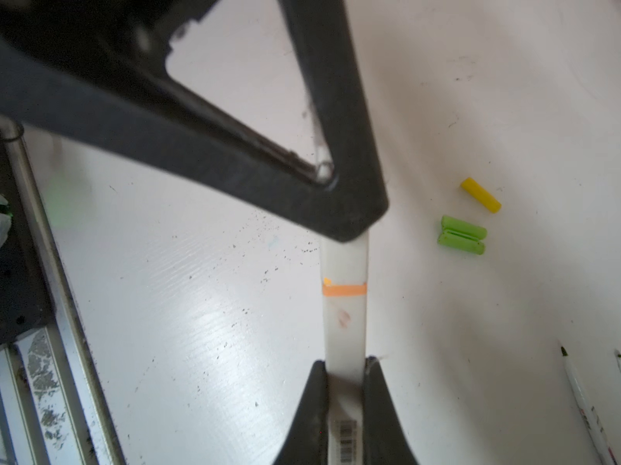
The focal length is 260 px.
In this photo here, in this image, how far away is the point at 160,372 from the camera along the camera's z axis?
237 mm

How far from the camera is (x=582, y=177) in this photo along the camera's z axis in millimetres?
238

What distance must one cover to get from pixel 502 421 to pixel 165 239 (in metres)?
0.330

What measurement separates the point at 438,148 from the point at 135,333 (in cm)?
32.5

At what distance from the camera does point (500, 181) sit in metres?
0.244

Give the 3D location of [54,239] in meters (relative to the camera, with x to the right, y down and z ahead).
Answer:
(-0.228, 0.005, 0.270)

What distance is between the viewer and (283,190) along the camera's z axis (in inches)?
2.18

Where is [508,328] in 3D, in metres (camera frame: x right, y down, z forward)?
(0.179, 0.081, 0.216)

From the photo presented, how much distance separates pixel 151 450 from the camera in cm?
22.5

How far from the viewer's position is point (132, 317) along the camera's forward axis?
248mm

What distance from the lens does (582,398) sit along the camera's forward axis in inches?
7.71

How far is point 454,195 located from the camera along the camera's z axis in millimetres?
246

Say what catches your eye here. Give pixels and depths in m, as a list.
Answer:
- white pen (345, 334): 0.085 m
- pale cap (345, 262): 0.079 m

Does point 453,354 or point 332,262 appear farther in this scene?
point 453,354

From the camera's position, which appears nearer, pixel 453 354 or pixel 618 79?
pixel 453 354

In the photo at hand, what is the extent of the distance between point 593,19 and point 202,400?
588mm

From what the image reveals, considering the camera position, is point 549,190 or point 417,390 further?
point 549,190

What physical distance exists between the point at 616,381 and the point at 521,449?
0.105 metres
